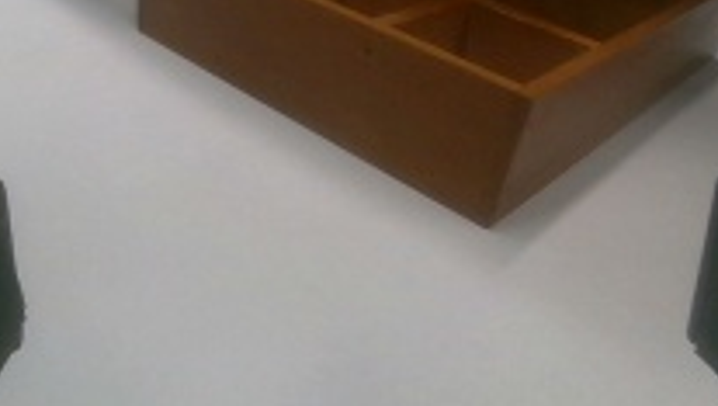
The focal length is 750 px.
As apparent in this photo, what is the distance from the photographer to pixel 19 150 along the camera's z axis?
24.8cm

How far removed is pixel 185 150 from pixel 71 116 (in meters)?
0.048

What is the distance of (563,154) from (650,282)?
6.0 centimetres

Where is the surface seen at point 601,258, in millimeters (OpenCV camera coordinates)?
(80, 18, 261)

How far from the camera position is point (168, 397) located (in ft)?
0.586

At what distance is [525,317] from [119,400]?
0.119 metres

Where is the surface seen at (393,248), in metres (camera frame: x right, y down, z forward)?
(0.010, 0.014, 0.244)

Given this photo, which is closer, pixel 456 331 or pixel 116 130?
pixel 456 331

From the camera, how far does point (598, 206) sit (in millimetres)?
289

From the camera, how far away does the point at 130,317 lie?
197 mm

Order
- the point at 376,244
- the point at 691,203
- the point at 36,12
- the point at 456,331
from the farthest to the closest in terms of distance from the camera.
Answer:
the point at 36,12 > the point at 691,203 > the point at 376,244 > the point at 456,331

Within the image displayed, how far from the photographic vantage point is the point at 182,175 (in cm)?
25.4

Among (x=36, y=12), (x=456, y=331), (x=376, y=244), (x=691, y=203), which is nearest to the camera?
(x=456, y=331)

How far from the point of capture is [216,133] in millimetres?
281

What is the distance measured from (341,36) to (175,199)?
0.276 ft

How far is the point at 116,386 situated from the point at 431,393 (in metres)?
0.079

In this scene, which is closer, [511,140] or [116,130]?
[511,140]

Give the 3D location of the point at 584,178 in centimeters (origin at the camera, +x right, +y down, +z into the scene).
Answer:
(8.7, -1.0, 30.3)

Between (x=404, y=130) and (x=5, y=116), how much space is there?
14.6cm

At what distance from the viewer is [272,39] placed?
289mm

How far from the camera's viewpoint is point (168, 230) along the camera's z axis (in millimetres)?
229

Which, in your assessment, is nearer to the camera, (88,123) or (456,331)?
(456,331)

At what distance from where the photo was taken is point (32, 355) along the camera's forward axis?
0.180 meters
